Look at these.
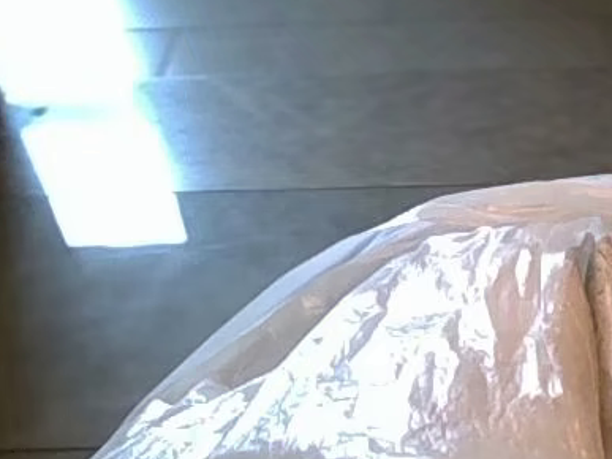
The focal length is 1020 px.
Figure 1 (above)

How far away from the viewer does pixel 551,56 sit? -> 4.4 ft
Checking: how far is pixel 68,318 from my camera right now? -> 3.6 ft
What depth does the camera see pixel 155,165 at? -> 4.2 ft
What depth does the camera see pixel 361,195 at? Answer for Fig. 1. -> 3.9 ft
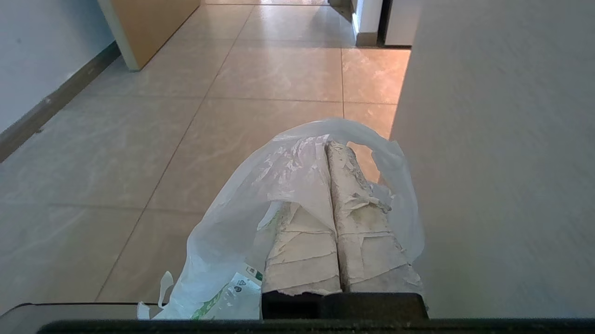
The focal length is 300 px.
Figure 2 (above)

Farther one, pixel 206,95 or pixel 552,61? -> pixel 206,95
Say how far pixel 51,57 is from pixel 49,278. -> 3.2 ft
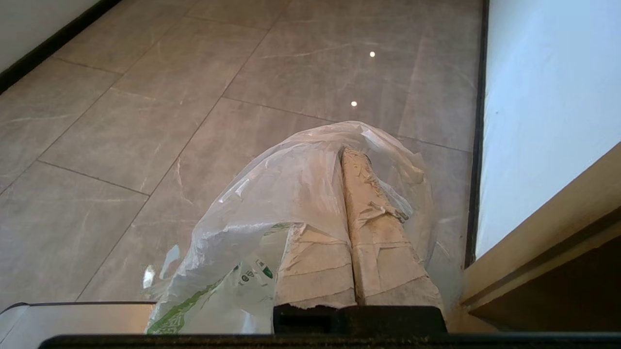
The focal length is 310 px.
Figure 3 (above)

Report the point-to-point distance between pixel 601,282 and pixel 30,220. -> 3.8 ft
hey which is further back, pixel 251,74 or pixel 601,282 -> pixel 251,74
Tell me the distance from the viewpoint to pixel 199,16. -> 4.4 ft
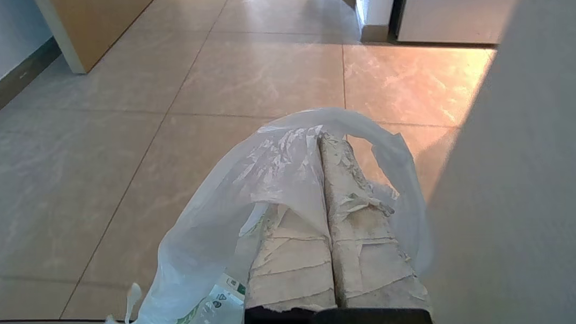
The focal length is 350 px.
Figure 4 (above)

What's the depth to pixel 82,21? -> 4.3 ft
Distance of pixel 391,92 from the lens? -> 4.1 ft
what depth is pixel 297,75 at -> 4.4 ft
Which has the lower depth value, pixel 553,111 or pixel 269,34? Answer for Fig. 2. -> pixel 553,111
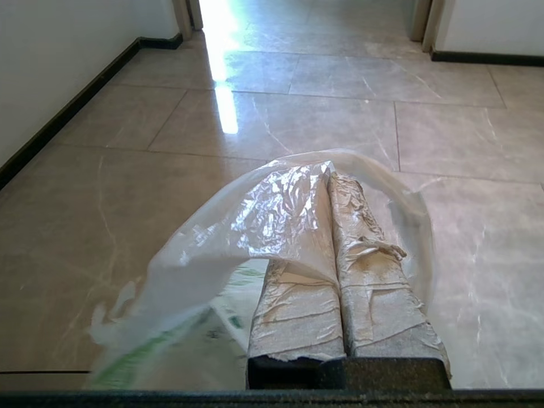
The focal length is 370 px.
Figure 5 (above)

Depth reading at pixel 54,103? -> 4.3 ft
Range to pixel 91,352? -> 2.5 ft
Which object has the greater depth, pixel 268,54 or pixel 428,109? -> pixel 268,54
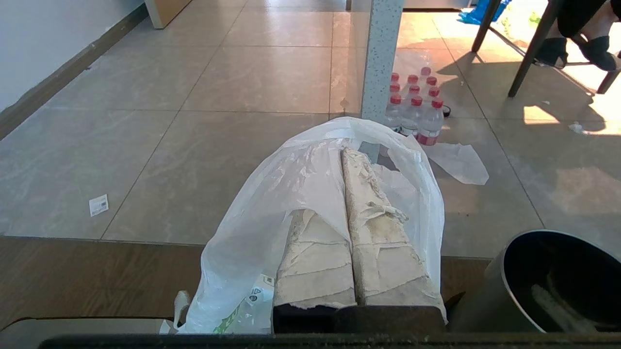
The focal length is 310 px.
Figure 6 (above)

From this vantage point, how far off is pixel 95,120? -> 4.0 ft
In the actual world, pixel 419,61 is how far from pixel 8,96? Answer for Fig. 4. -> 5.1 ft
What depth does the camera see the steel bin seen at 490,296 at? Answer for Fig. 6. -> 1.7 ft
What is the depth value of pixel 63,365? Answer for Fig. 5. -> 2.4 ft
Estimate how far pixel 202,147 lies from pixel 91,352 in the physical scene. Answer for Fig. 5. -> 2.3 ft
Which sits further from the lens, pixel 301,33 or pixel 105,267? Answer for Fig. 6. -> pixel 301,33
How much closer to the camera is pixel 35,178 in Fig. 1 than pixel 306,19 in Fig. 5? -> 2.3 ft
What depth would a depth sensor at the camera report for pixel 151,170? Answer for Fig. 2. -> 3.3 ft
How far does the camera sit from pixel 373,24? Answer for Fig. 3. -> 4.2 ft
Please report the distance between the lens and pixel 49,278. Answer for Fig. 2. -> 2.5 ft
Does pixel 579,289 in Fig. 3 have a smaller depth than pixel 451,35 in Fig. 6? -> yes
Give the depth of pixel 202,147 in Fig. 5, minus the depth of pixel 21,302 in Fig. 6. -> 1.6 ft
